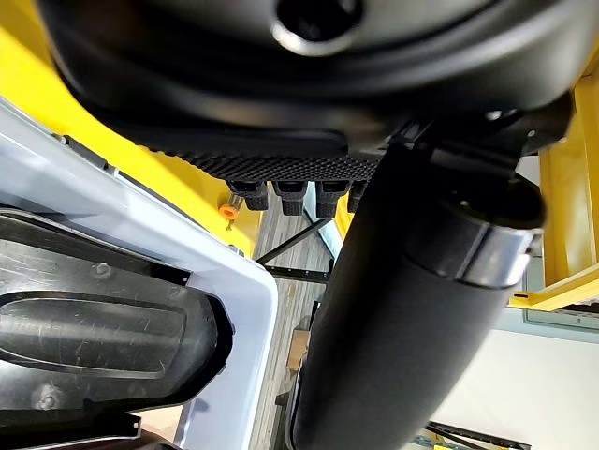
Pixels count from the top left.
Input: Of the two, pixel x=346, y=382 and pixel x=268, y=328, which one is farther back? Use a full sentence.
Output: Of pixel x=346, y=382 and pixel x=268, y=328, the one sitting further away is pixel x=268, y=328.
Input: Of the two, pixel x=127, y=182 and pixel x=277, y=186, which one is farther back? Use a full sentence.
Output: Of pixel x=127, y=182 and pixel x=277, y=186, the one sitting further away is pixel x=127, y=182.
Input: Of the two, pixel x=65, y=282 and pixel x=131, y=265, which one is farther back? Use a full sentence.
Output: Of pixel x=65, y=282 and pixel x=131, y=265, the one sitting further away is pixel x=131, y=265.
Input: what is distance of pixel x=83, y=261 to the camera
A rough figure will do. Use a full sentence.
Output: The photo places pixel x=83, y=261 at a depth of 23 cm.
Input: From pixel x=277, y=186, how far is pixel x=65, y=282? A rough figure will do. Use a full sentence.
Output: Between pixel x=277, y=186 and pixel x=65, y=282, the distance is 22 cm.
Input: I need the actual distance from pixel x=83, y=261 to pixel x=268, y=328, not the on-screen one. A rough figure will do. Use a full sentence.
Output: The direct distance between pixel x=83, y=261 and pixel x=268, y=328 works out to 26 cm.
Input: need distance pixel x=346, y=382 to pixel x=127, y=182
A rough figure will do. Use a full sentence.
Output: The 3D distance between pixel x=346, y=382 and pixel x=127, y=182 comes to 21 cm.
